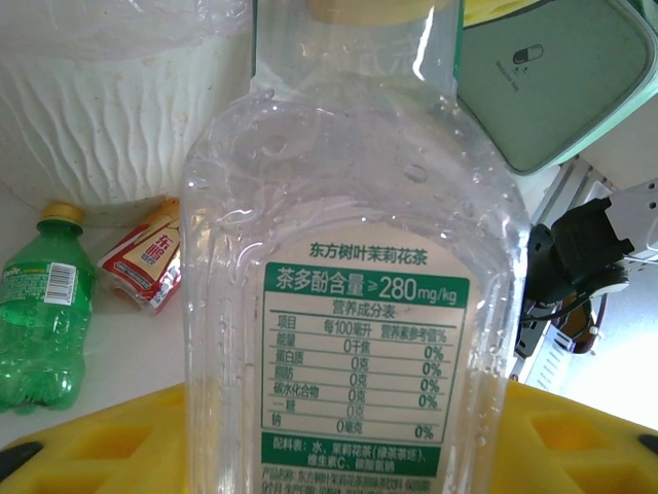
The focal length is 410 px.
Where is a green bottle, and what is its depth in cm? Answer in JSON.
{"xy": [41, 309], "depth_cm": 27.9}
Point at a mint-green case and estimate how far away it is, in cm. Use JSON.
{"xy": [560, 82], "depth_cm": 50.0}
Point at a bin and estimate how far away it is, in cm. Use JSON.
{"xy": [113, 113], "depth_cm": 24.8}
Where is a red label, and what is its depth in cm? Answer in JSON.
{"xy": [149, 266], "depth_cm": 31.7}
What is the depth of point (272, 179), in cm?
6.5
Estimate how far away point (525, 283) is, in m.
0.474
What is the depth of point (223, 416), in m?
0.061
